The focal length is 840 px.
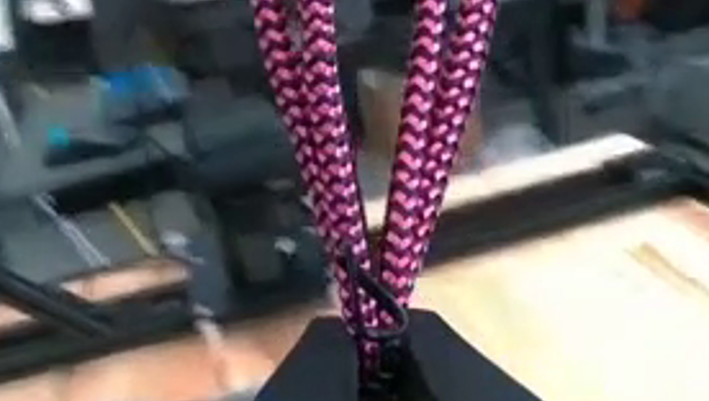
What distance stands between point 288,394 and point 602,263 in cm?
61.1

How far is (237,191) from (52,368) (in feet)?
0.708

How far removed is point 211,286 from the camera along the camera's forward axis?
0.701 m

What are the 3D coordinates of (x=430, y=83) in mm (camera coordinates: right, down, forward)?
(9, -14, 101)

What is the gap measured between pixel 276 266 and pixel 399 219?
578mm

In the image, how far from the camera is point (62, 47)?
14.92 inches

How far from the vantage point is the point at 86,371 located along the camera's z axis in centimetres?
65.0

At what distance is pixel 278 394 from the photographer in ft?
0.262

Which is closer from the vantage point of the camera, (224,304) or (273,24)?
(273,24)

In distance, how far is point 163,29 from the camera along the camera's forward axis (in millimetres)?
350

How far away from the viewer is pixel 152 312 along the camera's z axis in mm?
688

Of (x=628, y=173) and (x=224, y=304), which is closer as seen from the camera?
(x=224, y=304)

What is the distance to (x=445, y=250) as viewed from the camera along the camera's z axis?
2.347 ft

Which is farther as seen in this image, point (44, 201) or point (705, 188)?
point (44, 201)

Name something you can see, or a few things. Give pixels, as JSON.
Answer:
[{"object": "pink braided USB-C cable", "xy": [373, 26]}]

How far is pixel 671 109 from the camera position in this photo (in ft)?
11.229

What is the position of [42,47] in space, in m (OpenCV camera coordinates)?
(-0.147, -0.072, 0.382)

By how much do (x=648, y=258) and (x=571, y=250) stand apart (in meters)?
0.062
